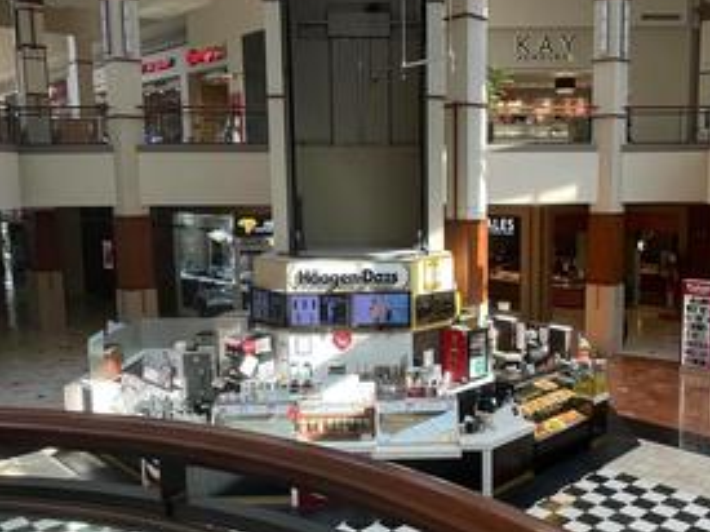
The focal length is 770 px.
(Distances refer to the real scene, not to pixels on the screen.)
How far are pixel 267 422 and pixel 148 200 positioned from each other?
7929 millimetres

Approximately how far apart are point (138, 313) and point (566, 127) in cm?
881

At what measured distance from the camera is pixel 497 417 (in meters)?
8.12

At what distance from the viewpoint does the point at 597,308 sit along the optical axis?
13.9m

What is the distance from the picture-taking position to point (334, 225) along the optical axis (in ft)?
41.8

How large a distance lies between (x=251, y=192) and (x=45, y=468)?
7.31 metres

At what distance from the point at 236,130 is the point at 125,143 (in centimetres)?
205

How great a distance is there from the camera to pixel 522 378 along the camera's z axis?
931cm

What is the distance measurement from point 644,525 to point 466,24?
336 inches

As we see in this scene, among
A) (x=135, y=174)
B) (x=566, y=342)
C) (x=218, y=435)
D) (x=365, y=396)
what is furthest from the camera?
(x=135, y=174)

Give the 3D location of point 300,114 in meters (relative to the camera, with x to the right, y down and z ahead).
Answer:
(-0.79, -2.43, 12.63)

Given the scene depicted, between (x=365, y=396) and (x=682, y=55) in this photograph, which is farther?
(x=682, y=55)

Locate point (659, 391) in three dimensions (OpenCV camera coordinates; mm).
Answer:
(4760, 1947, 11386)

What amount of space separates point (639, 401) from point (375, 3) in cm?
739

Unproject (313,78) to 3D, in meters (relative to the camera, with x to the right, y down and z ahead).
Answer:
(-0.58, -3.00, 12.57)

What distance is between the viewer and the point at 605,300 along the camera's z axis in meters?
13.8

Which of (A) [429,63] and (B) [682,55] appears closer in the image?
(A) [429,63]

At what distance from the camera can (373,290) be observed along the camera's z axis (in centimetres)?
1098

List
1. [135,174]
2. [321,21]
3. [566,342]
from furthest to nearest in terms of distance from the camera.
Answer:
[135,174]
[321,21]
[566,342]

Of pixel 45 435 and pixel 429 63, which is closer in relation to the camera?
pixel 45 435

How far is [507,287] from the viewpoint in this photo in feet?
62.8

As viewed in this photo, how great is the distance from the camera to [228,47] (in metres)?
20.3

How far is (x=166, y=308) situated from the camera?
20246 millimetres
